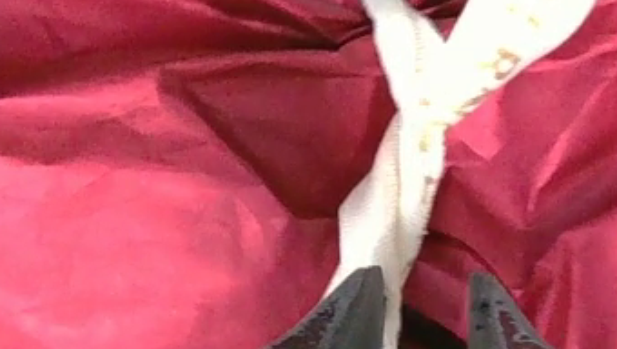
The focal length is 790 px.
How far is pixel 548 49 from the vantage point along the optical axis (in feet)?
0.515

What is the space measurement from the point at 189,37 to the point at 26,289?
6.1 cm

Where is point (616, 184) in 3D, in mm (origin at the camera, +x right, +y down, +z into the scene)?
(68, 2, 165)

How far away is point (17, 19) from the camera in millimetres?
177

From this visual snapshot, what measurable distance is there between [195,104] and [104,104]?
0.017 m

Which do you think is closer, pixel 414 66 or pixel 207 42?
pixel 414 66

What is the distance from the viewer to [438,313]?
0.528 feet

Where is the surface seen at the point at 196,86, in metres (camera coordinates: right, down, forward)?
(-0.021, -0.017, 0.164)

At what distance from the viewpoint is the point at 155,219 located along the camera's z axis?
161 mm

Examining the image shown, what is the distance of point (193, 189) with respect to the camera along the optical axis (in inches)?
6.32

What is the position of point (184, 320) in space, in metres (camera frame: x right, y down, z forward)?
(-0.024, 0.029, 0.160)

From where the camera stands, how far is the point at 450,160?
16.3 cm

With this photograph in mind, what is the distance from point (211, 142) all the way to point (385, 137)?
3.5 cm

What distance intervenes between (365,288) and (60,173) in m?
0.067

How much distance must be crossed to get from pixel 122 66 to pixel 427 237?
0.071 meters

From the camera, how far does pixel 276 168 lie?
16.4cm

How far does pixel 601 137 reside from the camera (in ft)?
0.539

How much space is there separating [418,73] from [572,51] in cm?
3.6

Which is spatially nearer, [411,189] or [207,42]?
[411,189]

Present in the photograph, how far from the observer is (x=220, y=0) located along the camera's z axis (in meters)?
0.178
